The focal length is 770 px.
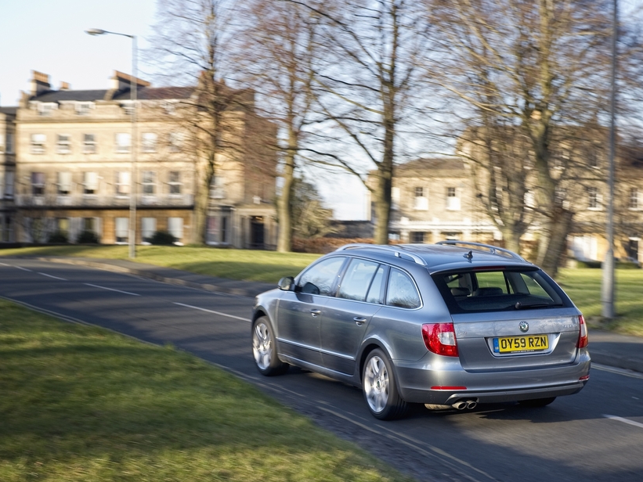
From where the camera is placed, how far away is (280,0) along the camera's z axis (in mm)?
25119

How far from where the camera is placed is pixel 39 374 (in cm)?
725

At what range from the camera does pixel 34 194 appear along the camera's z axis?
68230 millimetres

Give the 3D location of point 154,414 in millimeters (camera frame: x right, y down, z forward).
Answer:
(-1350, 1404, 6279)

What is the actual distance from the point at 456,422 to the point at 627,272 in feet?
138

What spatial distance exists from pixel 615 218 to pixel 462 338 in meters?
23.2

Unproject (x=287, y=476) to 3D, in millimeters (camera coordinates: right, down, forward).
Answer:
(-222, 1517, 4994)

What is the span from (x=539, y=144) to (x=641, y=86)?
10.3 ft

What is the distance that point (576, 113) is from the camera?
22.2 m

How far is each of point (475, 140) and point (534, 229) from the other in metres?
6.34

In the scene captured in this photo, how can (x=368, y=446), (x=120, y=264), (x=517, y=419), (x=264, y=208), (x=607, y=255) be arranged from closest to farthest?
(x=368, y=446) < (x=517, y=419) < (x=607, y=255) < (x=120, y=264) < (x=264, y=208)

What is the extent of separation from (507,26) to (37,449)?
18.9 meters

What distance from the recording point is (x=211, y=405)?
6854 millimetres

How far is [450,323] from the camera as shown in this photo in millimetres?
6840

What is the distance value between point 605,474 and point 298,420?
2.51 meters

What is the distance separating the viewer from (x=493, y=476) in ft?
18.6

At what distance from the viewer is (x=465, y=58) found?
70.5 ft

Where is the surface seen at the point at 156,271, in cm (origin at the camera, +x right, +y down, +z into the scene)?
(-648, 118, 3042)

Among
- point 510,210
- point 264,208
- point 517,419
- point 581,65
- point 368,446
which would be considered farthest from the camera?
point 264,208

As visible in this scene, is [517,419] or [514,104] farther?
[514,104]

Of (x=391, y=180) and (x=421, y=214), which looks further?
(x=421, y=214)

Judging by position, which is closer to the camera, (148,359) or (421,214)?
(148,359)

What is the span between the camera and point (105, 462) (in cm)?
483
